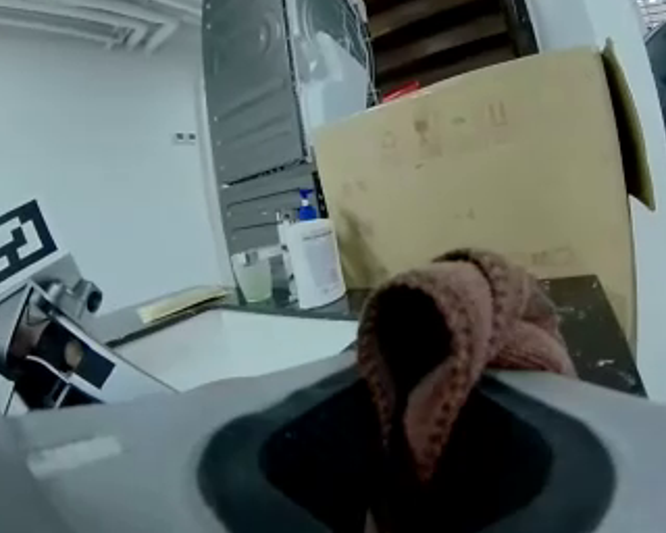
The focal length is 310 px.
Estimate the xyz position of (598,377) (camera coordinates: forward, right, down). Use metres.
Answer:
(0.187, 0.193, 0.096)

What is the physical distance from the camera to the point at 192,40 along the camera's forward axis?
244.8 centimetres

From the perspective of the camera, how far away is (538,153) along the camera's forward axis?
36.9 centimetres

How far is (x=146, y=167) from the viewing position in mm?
2340

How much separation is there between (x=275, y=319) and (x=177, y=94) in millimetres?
2726

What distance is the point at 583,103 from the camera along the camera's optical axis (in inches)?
12.05

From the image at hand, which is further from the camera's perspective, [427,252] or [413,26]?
[413,26]

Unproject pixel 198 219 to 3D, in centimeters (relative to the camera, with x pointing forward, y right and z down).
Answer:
(271.0, -116.9, -37.1)

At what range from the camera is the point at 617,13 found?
0.319 metres

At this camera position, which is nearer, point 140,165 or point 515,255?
point 515,255

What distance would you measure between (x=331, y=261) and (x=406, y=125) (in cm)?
26.7

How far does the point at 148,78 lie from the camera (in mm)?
2236

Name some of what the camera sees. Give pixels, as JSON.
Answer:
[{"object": "cloth", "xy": [452, 321]}]

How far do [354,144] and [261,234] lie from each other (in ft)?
2.249

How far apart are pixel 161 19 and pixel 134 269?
1843 millimetres

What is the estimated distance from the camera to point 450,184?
1.514ft

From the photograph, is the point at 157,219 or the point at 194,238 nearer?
the point at 157,219

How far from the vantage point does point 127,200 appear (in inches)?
89.03
